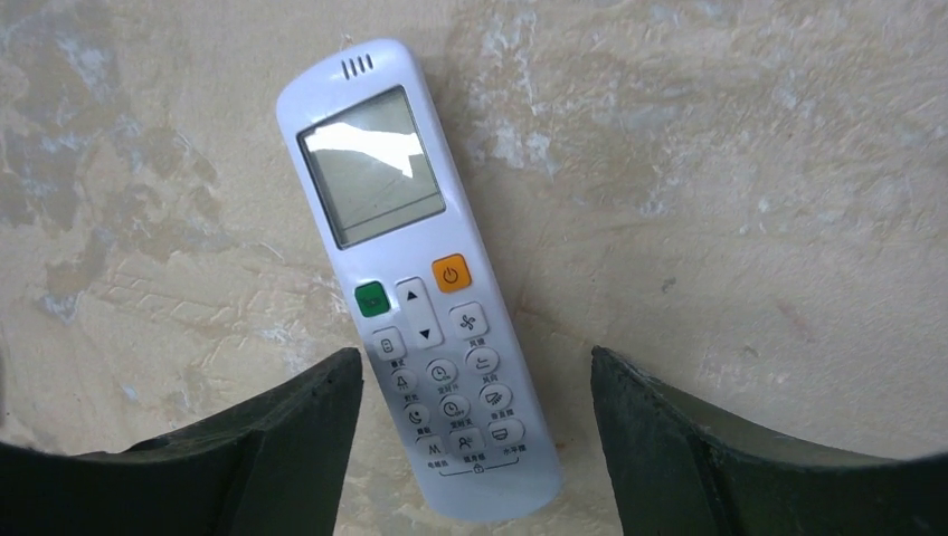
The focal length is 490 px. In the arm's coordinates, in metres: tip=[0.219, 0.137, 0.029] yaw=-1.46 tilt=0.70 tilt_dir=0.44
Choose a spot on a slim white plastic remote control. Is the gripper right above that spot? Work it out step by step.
Slim white plastic remote control: at (357, 117)
Spot straight below the gripper: (476, 360)
Offset right in the image ≈ -0.031 m
Offset up in the image ≈ 0.071 m
Image right, in the arm's axes = (cos(yaw), sin(yaw)) = (cos(-1.46), sin(-1.46)) = (0.111, -0.994)
Image up, in the arm's axes = (-sin(yaw), cos(yaw)) = (0.994, 0.111)
Move = offset right × image right + offset up × image up = -0.031 × (0.111, -0.994) + 0.071 × (0.994, 0.111) = (0.067, 0.039) m
Goal = tip + move = (0.219, 0.137) + (0.067, 0.039) = (0.286, 0.176) m
Distance to move = √(0.067² + 0.039²) = 0.078 m
Lined up (within 0.02 m)? 0.078 ≥ 0.02, so no
